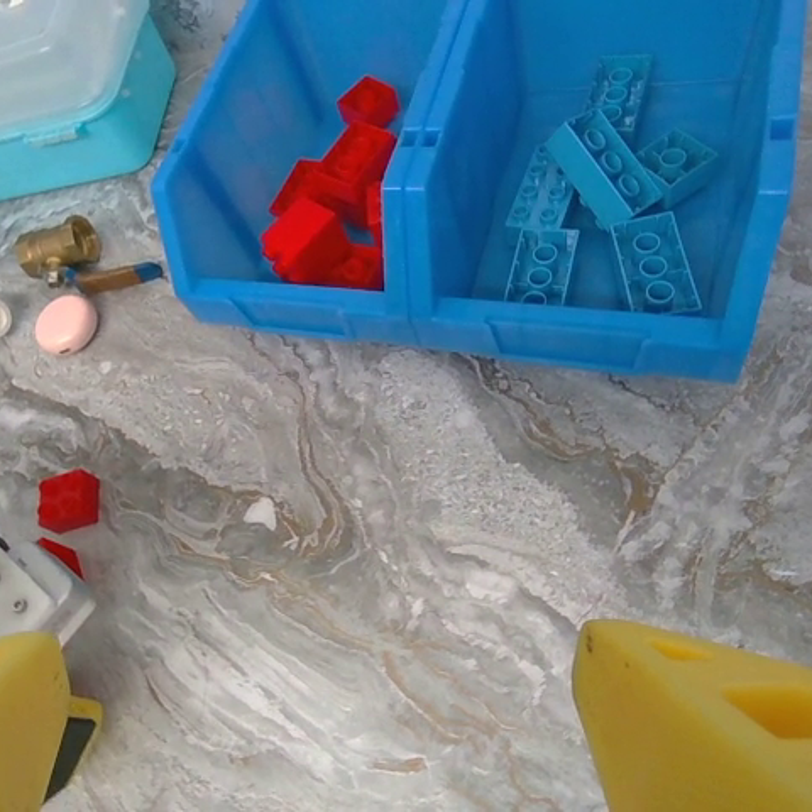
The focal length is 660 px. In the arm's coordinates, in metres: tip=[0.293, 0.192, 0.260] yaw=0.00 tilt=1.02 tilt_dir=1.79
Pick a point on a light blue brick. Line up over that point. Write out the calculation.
Light blue brick: pixel (657, 278)
Where the gripper would land: (505, 751)
Error right in the picture ≈ 0.115 m
Error up in the picture ≈ 0.210 m
Picture right, in the arm's axes = (cos(yaw), sin(yaw)) = (cos(0.00), sin(0.00)) = (1.000, 0.000)
Picture up, in the arm's axes = (-sin(yaw), cos(yaw)) = (0.000, 1.000)
Move = error right * picture right + error up * picture up = 0.115 * (1.000, 0.000) + 0.210 * (0.000, 1.000) = (0.115, 0.210) m
New position = tip + move = (0.293, 0.192) + (0.115, 0.210) = (0.408, 0.402) m
Length of the move = sqrt(0.115^2 + 0.210^2) = 0.239 m
Lined up before moving (within 0.02 m)? 0.239 >= 0.02, so no
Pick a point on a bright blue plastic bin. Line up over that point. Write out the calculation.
Bright blue plastic bin: pixel (525, 54)
Where the gripper would land: (505, 751)
Error right in the picture ≈ 0.085 m
Error up in the picture ≈ 0.393 m
Picture right, in the arm's axes = (cos(yaw), sin(yaw)) = (cos(0.00), sin(0.00)) = (1.000, 0.000)
Picture up, in the arm's axes = (-sin(yaw), cos(yaw)) = (0.000, 1.000)
Move = error right * picture right + error up * picture up = 0.085 * (1.000, 0.000) + 0.393 * (0.000, 1.000) = (0.085, 0.393) m
New position = tip + move = (0.293, 0.192) + (0.085, 0.393) = (0.378, 0.585) m
Length of the move = sqrt(0.085^2 + 0.393^2) = 0.402 m
Lined up before moving (within 0.02 m)? 0.402 >= 0.02, so no
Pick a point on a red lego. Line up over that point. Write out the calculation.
Red lego: pixel (66, 494)
Where the gripper would land: (505, 751)
Error right in the picture ≈ -0.241 m
Error up in the picture ≈ 0.151 m
Picture right, in the arm's axes = (cos(yaw), sin(yaw)) = (cos(0.00), sin(0.00)) = (1.000, 0.000)
Picture up, in the arm's axes = (-sin(yaw), cos(yaw)) = (0.000, 1.000)
Move = error right * picture right + error up * picture up = -0.241 * (1.000, 0.000) + 0.151 * (0.000, 1.000) = (-0.241, 0.151) m
New position = tip + move = (0.293, 0.192) + (-0.241, 0.151) = (0.052, 0.343) m
Length of the move = sqrt((-0.241)^2 + 0.151^2) = 0.284 m
Lined up before moving (within 0.02 m)? 0.284 >= 0.02, so no
